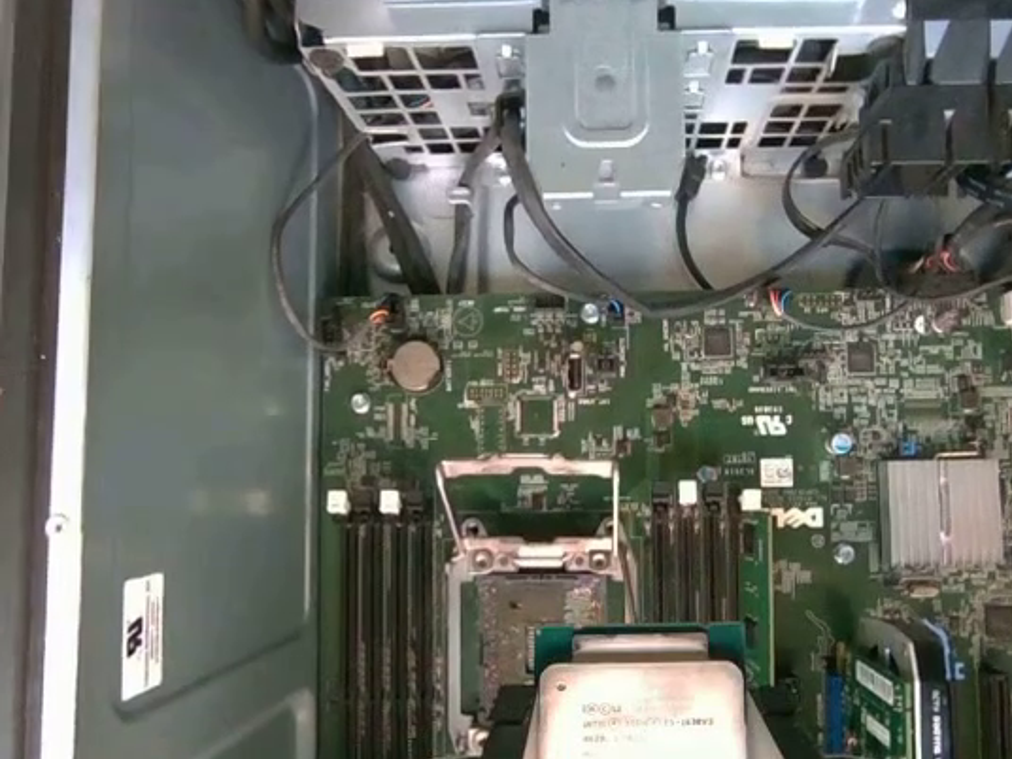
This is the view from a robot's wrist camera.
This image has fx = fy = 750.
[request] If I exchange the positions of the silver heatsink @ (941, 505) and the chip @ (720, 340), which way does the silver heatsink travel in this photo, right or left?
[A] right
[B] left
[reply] B
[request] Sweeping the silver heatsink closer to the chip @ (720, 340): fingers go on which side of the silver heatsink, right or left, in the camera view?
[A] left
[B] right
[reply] B
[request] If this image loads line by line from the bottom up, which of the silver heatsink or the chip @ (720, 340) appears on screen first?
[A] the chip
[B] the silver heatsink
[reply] B
